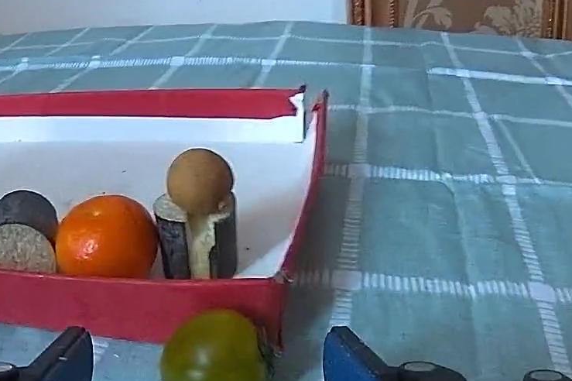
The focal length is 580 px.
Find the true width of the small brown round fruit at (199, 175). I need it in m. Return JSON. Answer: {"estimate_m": 0.025}
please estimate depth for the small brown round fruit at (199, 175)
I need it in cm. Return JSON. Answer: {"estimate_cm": 22.3}
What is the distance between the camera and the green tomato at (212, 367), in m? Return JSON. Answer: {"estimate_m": 0.171}
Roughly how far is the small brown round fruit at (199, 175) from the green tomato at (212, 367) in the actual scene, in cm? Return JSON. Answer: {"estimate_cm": 8.0}
